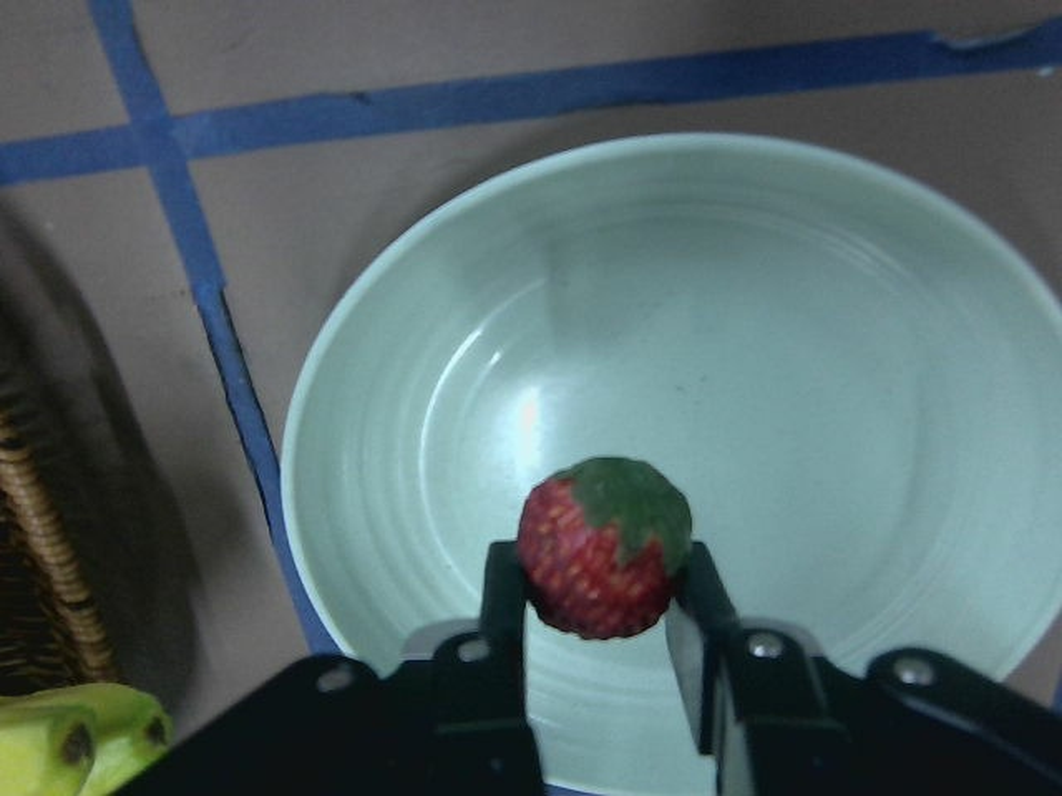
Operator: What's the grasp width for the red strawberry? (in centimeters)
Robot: 3.1 cm
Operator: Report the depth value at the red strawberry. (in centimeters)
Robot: About 13.4 cm from the camera.
